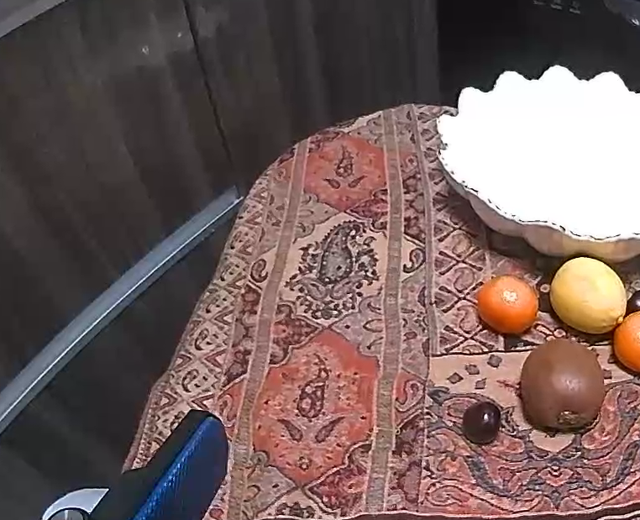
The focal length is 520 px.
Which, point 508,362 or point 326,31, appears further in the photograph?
point 326,31

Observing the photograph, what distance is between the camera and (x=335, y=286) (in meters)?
0.446

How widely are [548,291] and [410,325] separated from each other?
0.120 m

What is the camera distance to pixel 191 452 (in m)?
0.100

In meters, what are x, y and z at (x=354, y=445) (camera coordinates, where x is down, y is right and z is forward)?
(0.127, 0.020, 0.339)

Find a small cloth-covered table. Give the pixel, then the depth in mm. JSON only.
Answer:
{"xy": [359, 505], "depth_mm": 305}

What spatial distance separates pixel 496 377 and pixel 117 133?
440mm

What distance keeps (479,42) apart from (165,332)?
62.6cm

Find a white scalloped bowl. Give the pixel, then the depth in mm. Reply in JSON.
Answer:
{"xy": [582, 169], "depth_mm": 485}

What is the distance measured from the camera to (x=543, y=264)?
41.9 centimetres

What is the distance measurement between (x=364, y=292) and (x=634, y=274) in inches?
9.36

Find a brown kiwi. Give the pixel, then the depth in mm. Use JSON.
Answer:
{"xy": [561, 383], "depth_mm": 292}

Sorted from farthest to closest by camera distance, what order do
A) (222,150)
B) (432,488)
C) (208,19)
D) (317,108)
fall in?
(317,108), (222,150), (208,19), (432,488)

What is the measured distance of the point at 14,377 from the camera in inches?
20.13

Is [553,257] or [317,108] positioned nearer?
[553,257]

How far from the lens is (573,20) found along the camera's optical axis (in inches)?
23.33

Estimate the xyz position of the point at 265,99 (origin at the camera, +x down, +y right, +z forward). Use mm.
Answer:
(-205, -76, 645)

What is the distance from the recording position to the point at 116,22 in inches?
17.82

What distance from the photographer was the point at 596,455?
288mm

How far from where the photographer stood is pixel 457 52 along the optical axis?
0.769m
